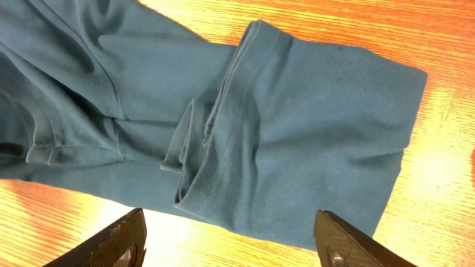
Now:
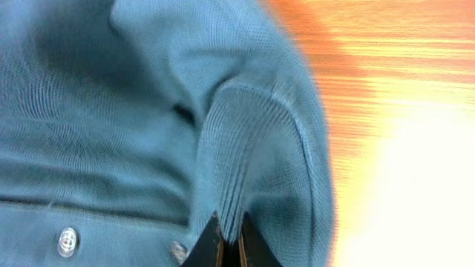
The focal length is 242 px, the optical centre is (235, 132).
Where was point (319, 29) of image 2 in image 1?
out of view
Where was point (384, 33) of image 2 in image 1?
out of view
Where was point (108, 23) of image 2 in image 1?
out of view
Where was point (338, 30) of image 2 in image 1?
out of view
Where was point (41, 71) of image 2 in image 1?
out of view
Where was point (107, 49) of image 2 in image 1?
out of view
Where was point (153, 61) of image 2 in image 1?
out of view
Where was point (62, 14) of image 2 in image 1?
out of view
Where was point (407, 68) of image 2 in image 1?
[371, 12]
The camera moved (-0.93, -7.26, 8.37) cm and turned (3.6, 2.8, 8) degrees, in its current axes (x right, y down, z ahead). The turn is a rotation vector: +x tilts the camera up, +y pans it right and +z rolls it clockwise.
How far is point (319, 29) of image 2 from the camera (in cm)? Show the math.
Same point in image 1: out of view, so can't triangulate
Depth by eye ≈ 15.6 cm
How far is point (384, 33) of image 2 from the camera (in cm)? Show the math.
Same point in image 1: out of view, so can't triangulate
Depth by eye ≈ 15.1 cm
